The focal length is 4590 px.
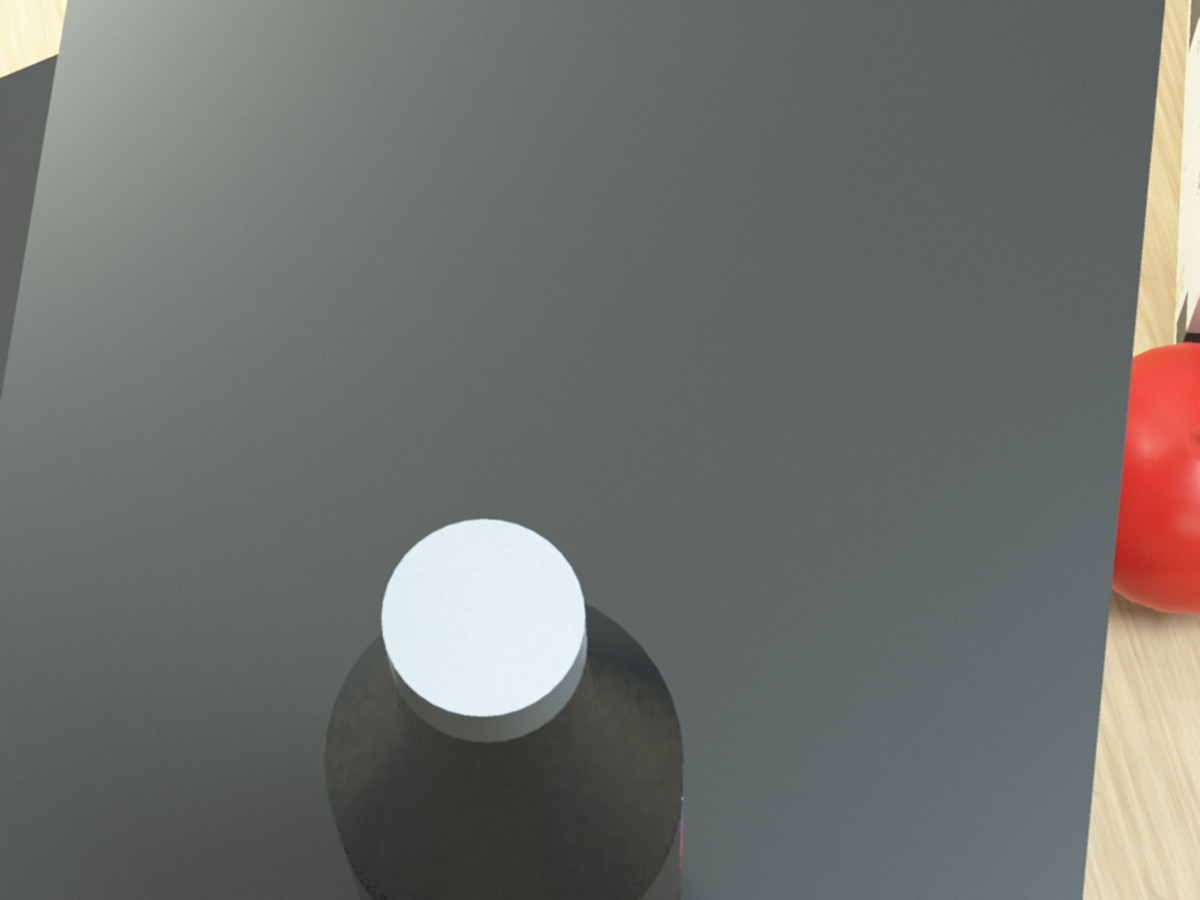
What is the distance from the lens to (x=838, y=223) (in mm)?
939

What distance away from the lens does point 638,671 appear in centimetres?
75.8

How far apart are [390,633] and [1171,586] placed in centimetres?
67.5

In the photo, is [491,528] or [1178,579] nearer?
[491,528]

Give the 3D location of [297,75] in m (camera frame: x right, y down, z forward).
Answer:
(-0.063, -0.077, 0.950)

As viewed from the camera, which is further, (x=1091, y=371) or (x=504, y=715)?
(x=1091, y=371)

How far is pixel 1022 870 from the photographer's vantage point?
2.953 feet

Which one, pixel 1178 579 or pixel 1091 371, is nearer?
pixel 1091 371

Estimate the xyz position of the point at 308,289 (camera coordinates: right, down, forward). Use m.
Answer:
(-0.059, -0.033, 0.937)

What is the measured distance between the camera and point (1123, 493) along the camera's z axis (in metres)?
1.32

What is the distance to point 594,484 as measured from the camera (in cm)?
92.4

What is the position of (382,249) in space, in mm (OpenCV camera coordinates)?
(-44, -41, 939)

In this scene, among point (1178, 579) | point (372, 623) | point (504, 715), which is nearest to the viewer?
point (504, 715)

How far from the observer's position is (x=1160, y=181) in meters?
1.41

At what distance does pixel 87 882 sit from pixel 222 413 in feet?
0.33

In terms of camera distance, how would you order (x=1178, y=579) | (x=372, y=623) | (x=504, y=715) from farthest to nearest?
(x=1178, y=579)
(x=372, y=623)
(x=504, y=715)

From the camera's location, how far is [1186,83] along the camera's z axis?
4.648 ft

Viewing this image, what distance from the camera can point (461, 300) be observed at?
3.069 ft

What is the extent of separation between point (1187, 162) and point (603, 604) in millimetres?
523

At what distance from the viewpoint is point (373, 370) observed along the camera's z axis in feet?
3.06

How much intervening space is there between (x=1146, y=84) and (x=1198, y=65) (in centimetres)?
44.0

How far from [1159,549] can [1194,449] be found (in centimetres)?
3.0
